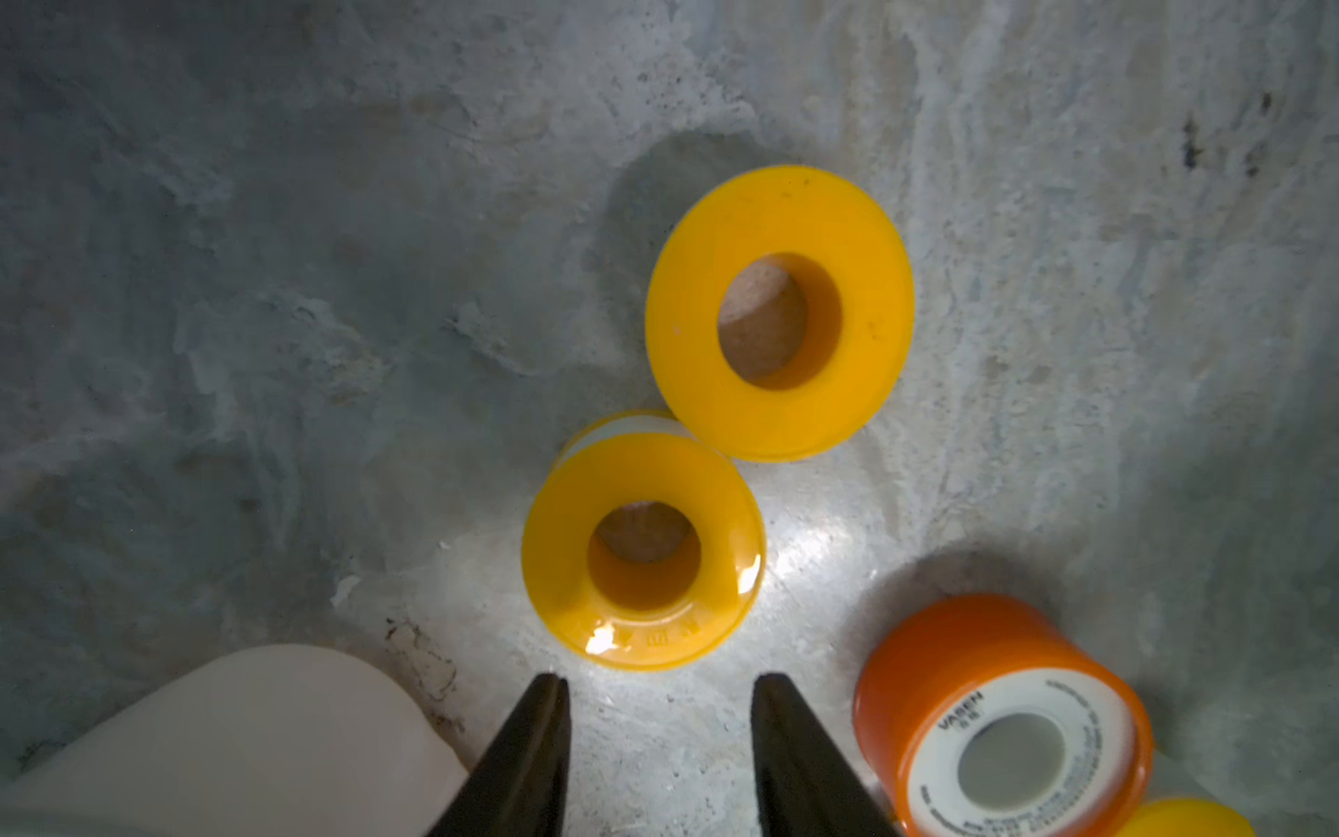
Would moving the yellow roll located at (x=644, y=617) a bit to the left, as the camera sees it, bring it sideways closer to the orange plastic spool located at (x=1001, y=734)? Answer: no
On a centred gripper, which side is a bumper pad against the orange plastic spool least needed, right or left? Answer: left
